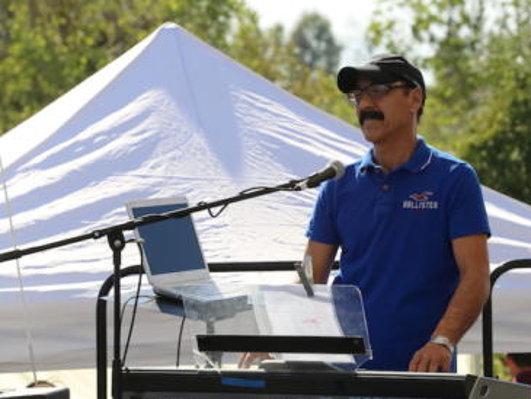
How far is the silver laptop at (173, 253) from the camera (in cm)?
937.8
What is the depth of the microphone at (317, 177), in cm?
850.2
